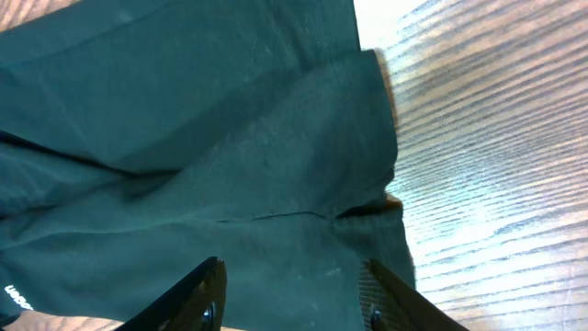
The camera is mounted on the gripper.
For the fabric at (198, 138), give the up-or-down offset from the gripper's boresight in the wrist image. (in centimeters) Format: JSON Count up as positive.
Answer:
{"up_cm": 0.4}
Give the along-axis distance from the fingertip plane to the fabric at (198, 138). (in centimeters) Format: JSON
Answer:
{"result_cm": 11.8}
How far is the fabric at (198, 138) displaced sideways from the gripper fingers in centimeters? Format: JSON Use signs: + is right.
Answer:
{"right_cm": -6.3}
